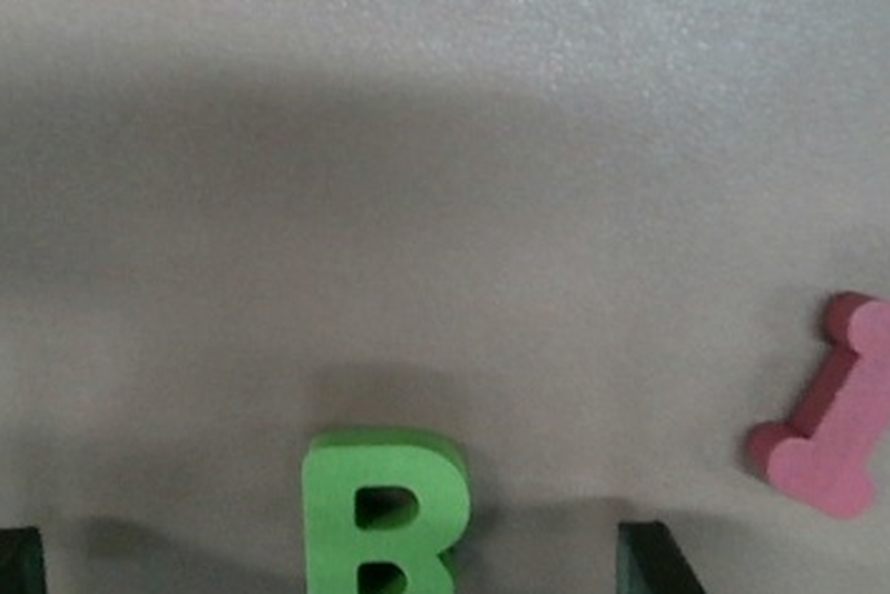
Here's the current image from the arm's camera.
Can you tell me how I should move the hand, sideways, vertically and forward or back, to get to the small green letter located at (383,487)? Right: 0.9 centimetres, up: 1.5 centimetres, back: 1.3 centimetres
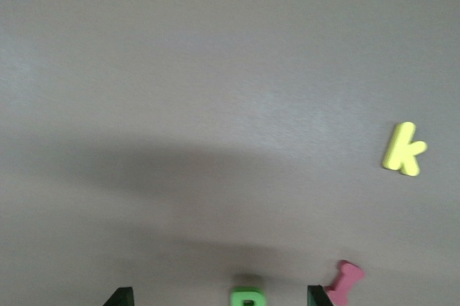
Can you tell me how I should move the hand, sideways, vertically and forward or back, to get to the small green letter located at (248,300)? Right: 1.7 centimetres, down: 3.3 centimetres, forward: 5.1 centimetres
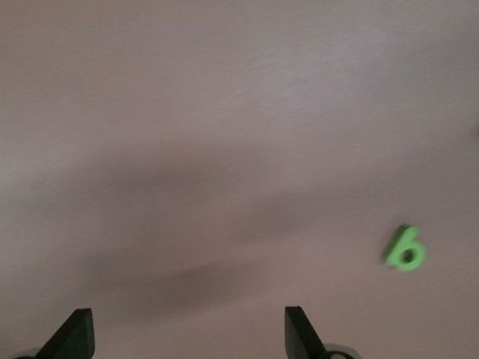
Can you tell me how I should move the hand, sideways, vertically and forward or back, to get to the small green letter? Right: 16.2 centimetres, up: 0.3 centimetres, forward: 8.7 centimetres
